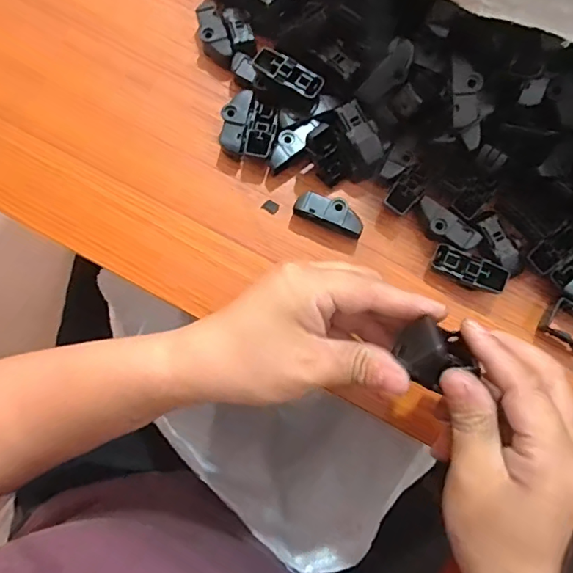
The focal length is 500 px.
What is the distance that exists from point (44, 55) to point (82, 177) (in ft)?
0.332

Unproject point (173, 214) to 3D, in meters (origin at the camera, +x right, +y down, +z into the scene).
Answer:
(-0.075, -0.049, 0.334)

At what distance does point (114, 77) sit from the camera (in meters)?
0.347

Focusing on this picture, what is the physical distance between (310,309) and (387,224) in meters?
0.124

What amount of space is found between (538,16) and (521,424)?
20.3 centimetres

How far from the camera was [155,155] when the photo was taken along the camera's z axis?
1.101 ft

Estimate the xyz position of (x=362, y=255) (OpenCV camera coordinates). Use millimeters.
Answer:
(50, -21, 331)

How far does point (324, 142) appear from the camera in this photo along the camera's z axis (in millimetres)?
304

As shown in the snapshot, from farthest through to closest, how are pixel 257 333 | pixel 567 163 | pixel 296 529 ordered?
pixel 296 529 → pixel 567 163 → pixel 257 333

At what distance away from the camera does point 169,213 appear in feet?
1.096

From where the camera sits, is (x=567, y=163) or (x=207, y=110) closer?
(x=567, y=163)

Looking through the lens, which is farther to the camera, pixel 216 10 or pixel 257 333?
pixel 216 10

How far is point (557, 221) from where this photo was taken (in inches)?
12.48

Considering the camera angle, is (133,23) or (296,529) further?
(296,529)

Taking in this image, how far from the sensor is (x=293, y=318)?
235 mm

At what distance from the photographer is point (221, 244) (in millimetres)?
334

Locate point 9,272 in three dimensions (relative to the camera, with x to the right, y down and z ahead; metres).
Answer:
(-0.524, -0.030, 0.960)

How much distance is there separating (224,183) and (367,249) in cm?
10.6

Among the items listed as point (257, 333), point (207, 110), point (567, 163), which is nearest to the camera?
point (257, 333)

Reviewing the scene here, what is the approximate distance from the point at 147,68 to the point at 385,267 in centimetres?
22.0

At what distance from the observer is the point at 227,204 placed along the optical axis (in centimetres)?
33.6

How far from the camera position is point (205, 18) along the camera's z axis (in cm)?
33.3
